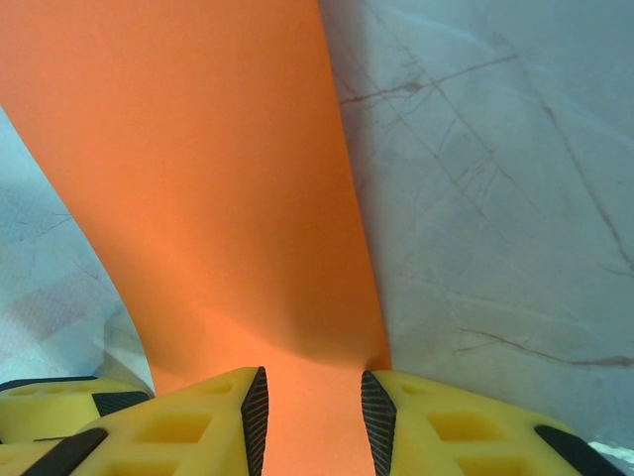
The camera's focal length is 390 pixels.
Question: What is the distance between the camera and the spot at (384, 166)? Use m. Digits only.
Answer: 0.067

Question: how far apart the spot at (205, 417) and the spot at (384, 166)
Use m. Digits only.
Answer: 0.054

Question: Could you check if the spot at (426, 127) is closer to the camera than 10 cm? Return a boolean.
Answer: True

